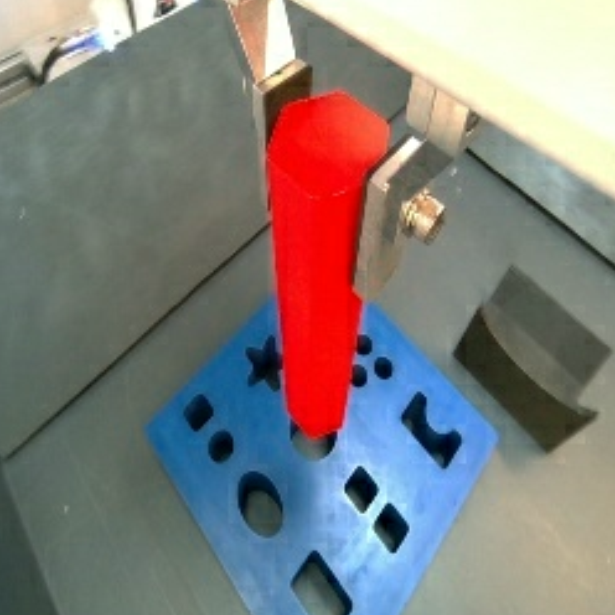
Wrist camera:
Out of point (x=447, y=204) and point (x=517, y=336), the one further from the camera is point (x=447, y=204).
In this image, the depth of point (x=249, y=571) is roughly 11.8in.
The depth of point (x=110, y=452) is 15.0in.
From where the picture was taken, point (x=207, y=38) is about 17.0in away.
